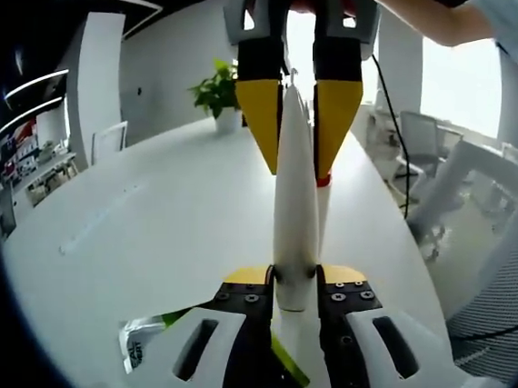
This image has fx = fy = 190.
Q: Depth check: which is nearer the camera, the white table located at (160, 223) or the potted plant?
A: The white table.
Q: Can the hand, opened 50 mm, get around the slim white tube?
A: Yes.
